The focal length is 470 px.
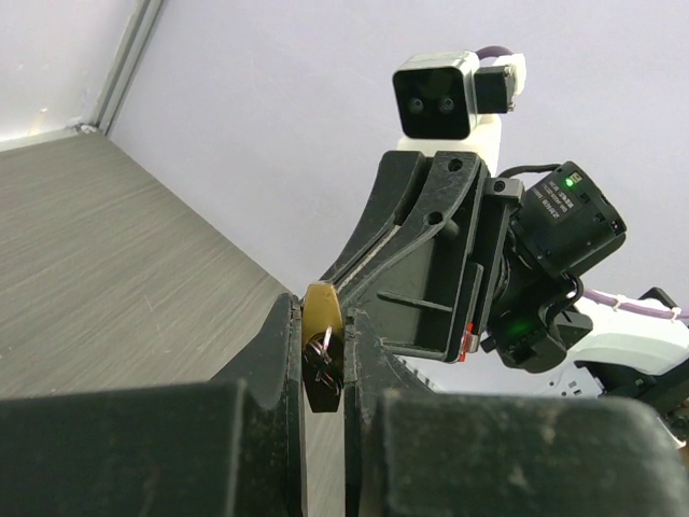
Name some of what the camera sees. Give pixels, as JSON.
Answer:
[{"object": "ring", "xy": [323, 372]}]

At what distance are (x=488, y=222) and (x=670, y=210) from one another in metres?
0.610

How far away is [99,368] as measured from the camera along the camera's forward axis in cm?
54.0

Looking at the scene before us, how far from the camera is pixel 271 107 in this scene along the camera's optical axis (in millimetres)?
787

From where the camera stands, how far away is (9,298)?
1.737 feet

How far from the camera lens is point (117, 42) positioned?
0.768m

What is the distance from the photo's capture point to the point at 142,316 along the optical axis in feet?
2.056

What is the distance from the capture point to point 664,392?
1.499ft

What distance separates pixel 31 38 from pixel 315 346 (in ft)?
2.369

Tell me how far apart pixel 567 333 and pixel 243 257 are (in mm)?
620

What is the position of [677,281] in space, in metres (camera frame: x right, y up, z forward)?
(0.516, -0.036, 0.718)

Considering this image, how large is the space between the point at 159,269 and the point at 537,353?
0.564 metres

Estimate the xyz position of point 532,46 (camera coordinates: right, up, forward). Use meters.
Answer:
(0.265, 0.298, 0.654)

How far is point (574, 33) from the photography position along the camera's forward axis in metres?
0.635

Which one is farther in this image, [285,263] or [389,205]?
[285,263]

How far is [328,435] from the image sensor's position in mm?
695

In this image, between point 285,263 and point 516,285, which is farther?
point 285,263

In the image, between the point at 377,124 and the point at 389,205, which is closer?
the point at 389,205
